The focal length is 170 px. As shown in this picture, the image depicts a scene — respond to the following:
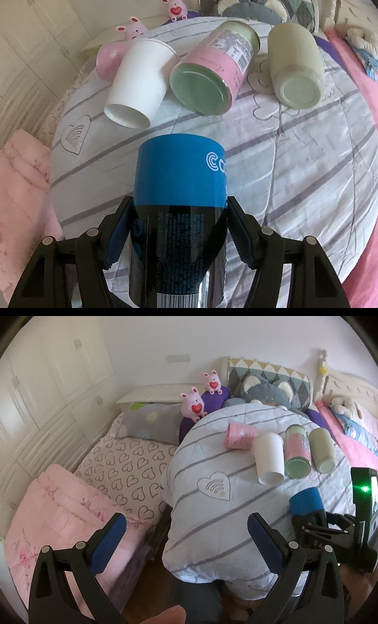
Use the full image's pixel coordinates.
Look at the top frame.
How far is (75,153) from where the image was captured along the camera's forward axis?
0.18m

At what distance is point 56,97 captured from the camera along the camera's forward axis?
4.254 feet

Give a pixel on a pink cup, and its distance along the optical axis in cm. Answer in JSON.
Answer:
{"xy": [107, 59], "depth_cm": 18.8}

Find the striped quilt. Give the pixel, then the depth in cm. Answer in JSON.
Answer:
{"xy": [302, 161], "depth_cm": 13.5}

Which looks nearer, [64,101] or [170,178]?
[170,178]

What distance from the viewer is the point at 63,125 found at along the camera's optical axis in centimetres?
21.7

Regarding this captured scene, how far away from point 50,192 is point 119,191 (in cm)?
12.7

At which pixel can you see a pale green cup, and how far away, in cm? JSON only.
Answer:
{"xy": [296, 64], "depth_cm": 12.1}

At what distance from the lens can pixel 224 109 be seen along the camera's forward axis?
0.15 m

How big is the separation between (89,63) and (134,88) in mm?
1218

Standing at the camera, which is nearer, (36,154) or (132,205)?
(132,205)

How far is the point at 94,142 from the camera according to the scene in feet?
0.60

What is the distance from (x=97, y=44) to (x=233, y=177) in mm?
1528

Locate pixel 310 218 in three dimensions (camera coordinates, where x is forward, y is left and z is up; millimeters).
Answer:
(110, -109, -56)

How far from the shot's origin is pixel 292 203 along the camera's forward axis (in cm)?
12.0

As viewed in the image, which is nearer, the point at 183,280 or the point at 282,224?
the point at 183,280

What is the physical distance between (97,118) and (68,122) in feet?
0.23

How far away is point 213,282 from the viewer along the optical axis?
0.236 ft

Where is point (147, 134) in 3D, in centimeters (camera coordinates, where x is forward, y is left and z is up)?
(17.5, 4.5, 2.2)

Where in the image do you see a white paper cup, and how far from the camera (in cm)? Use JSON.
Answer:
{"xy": [138, 81], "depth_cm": 14.4}

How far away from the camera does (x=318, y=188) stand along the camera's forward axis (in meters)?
0.12
